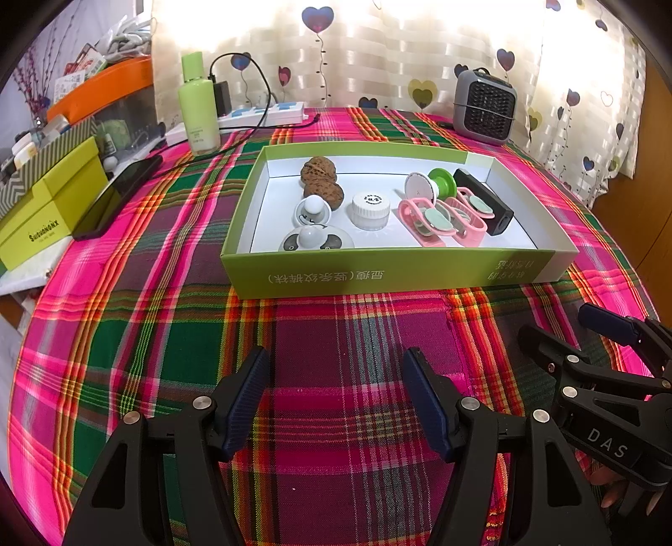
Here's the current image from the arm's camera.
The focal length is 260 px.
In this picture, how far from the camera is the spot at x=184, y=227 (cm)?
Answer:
18.6 centimeters
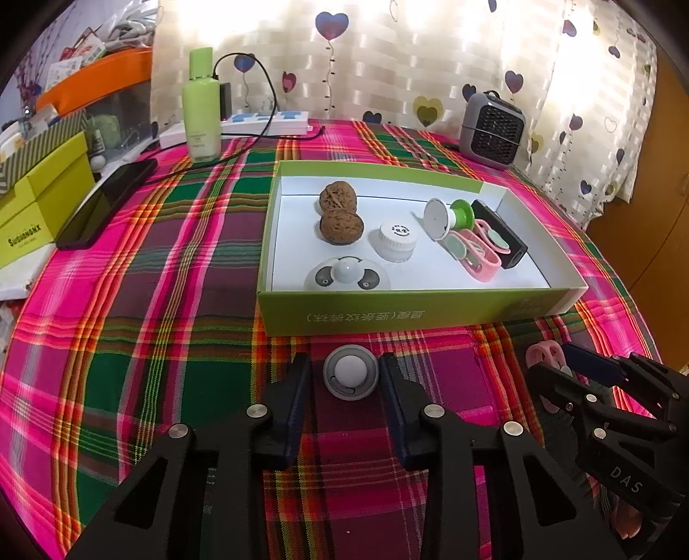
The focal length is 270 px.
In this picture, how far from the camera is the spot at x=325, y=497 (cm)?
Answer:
8.7 centimeters
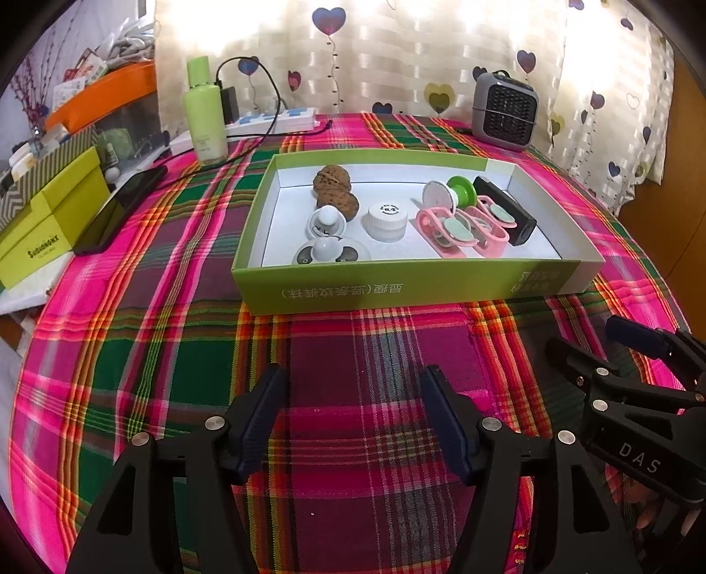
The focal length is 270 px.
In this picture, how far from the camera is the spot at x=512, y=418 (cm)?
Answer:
10.6 centimeters
